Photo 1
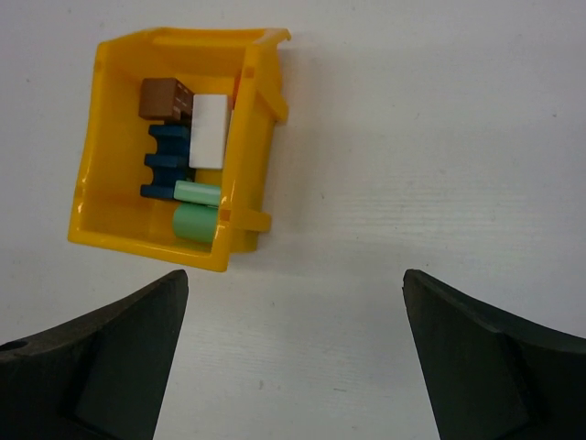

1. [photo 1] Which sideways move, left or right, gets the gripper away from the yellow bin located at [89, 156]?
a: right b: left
a
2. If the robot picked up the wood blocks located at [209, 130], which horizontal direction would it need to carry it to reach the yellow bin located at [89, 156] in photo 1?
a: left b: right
a
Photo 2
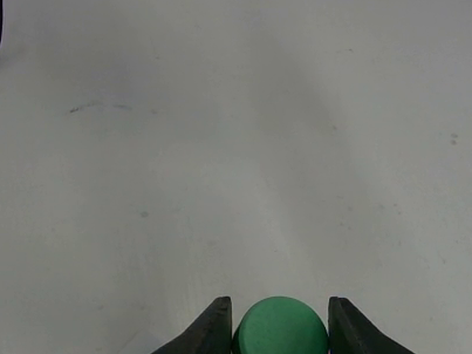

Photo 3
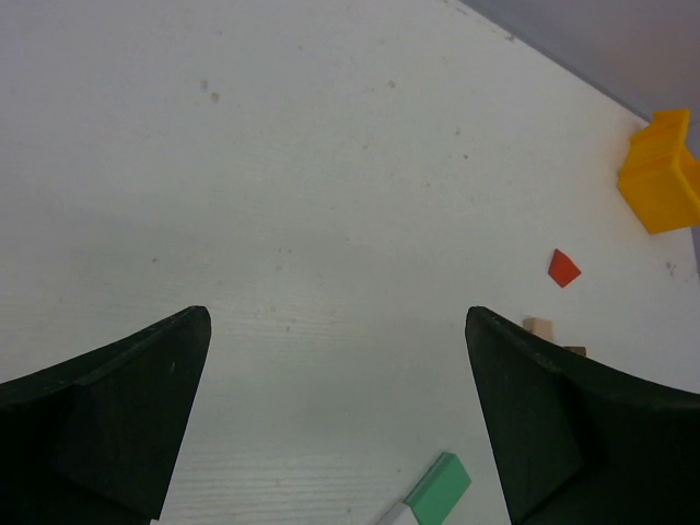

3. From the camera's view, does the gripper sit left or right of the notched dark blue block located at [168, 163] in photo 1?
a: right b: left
a
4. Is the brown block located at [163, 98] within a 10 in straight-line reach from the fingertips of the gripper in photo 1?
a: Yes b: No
a
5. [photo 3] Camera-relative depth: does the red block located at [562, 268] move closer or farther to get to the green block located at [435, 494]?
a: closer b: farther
a
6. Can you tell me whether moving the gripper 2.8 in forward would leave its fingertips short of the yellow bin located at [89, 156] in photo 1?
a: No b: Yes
b
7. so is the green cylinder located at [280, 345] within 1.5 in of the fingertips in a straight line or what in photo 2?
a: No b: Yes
b
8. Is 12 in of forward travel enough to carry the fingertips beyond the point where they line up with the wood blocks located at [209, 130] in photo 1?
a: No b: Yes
b
